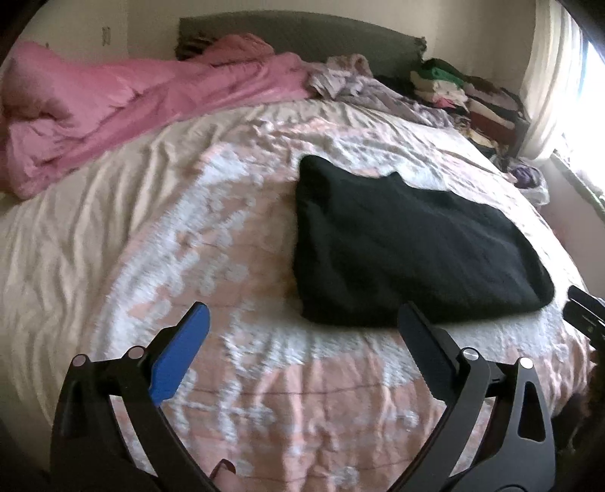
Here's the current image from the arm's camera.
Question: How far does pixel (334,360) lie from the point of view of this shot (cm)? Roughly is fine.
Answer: Roughly 17 centimeters.

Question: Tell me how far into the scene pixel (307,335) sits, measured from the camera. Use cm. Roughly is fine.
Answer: About 18 centimeters.

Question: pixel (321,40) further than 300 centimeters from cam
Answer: no

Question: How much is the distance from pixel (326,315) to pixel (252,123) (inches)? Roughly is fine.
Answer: They're about 19 inches apart.

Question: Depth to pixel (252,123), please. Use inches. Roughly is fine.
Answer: It's about 20 inches away.

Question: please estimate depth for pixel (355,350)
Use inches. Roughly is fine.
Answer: It's roughly 7 inches from the lens.

